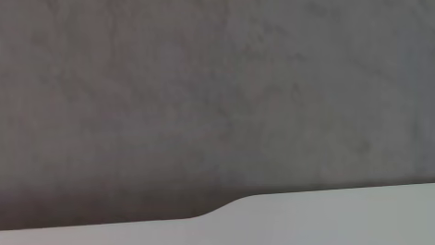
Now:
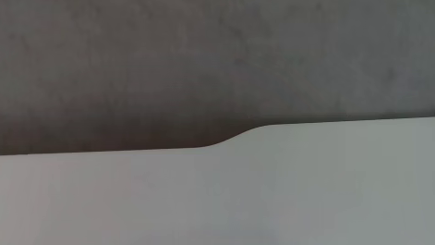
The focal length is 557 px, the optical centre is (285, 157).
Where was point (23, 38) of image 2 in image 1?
[22, 120]
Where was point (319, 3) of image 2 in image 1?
[296, 84]
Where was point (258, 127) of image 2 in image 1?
[244, 196]
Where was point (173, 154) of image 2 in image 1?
[163, 225]
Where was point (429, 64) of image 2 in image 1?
[401, 136]
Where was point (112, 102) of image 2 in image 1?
[105, 176]
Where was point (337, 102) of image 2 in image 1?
[318, 172]
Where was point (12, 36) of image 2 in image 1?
[11, 118]
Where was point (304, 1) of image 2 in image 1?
[283, 83]
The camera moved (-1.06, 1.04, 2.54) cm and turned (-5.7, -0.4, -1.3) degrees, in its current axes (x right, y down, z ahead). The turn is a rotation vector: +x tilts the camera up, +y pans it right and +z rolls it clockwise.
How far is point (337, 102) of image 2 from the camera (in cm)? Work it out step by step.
Match in image 1: (318, 172)
Lens distortion: small
With the camera's turn undone = (318, 172) rotated by (5.7, 0.4, 1.3) degrees = (322, 117)
Shift in x = 322 − 337 = -15 px
Pixels from centre = 322 − 285 = 37 px
Depth = (focal length × move right − pixels from centre × move ahead) ÷ shift = (557 × (-1.06) − 37 × 2.54) ÷ (-15) = (-590.42 − 93.98) ÷ (-15) = -684.4 ÷ (-15) = 45.6 cm
